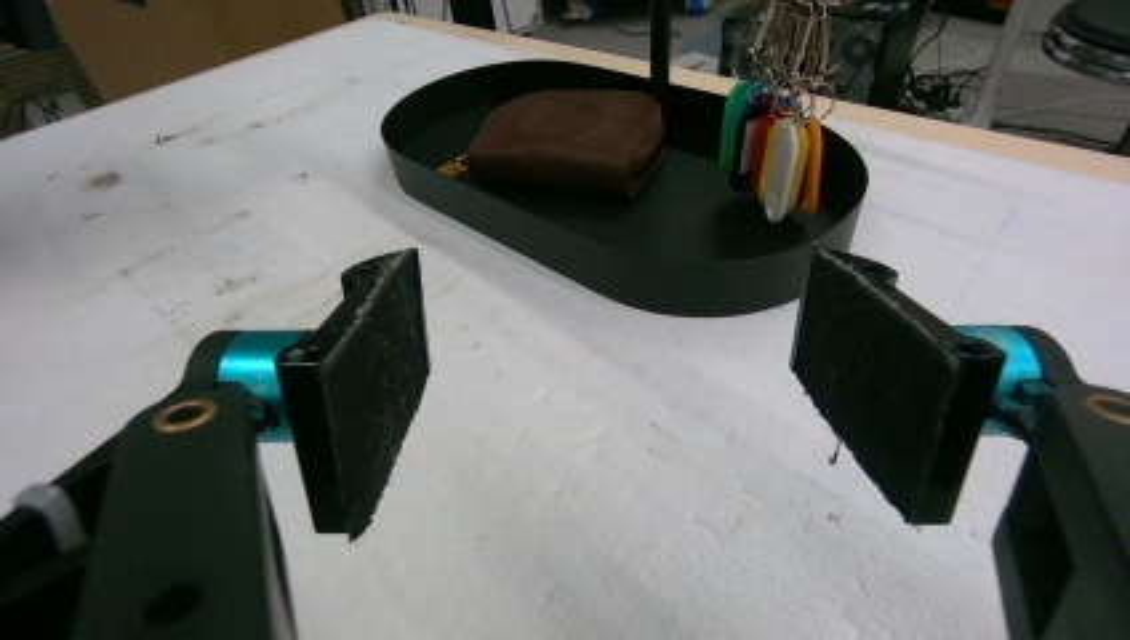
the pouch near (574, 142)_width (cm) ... 11
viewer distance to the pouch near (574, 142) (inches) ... 13
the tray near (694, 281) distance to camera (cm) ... 23
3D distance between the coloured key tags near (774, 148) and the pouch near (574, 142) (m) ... 0.11
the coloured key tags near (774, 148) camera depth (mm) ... 260
